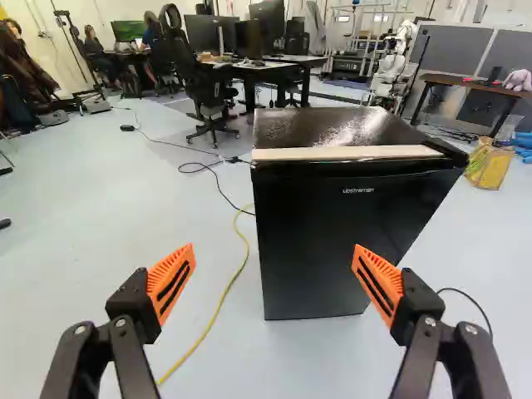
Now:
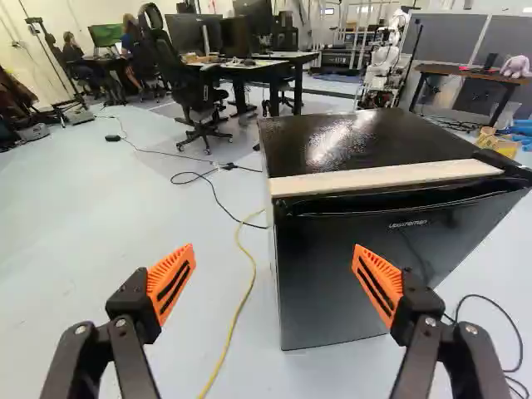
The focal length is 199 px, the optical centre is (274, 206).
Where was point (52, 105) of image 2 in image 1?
[73, 94]
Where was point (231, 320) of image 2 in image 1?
[222, 291]
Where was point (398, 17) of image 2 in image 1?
[405, 27]
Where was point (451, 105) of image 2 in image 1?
[455, 116]
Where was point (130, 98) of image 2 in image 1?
[146, 92]
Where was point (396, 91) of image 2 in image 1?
[400, 98]
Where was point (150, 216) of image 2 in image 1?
[157, 199]
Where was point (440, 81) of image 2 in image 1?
[444, 90]
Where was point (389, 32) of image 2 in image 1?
[395, 41]
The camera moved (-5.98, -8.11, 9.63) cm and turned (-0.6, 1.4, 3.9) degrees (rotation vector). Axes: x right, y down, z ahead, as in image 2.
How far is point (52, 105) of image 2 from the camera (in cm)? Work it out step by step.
Same point in image 1: (73, 94)
Lens distortion: too large to triangulate
Estimated depth ≈ 318.0 cm
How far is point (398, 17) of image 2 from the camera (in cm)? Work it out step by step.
Same point in image 1: (405, 27)
Lens distortion: small
Corrected for the turn = (405, 27) rotated by (0.6, -1.4, -3.9) degrees = (387, 18)
Parallax in x = 387 - 398 = -11 px
Pixels from centre = 387 - 274 = 113 px
Depth = (focal length * move right - pixels from centre * move ahead) / parallax = (199 * (-5.98) - 113 * 9.63) / (-11) = (-1190.02 - 1088.19) / (-11) = -2278.21 / (-11) = 207.1 cm
